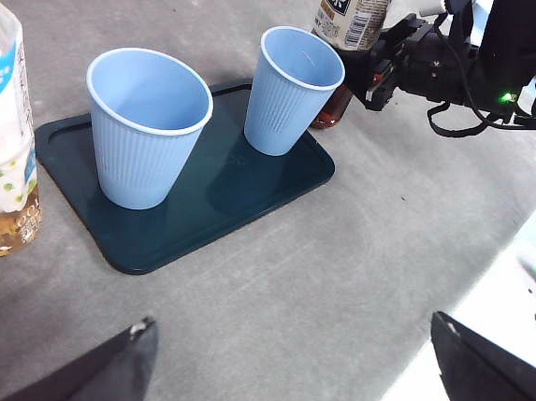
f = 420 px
Question: What's the blue cup seen at (x=151, y=102)'s width (millimeters)? A rough figure will do.
Answer: About 81 mm.

Question: What's the biggest dimension of the blue cup seen at (x=151, y=102) (millimeters)? A rough figure will do.
Answer: About 120 mm.

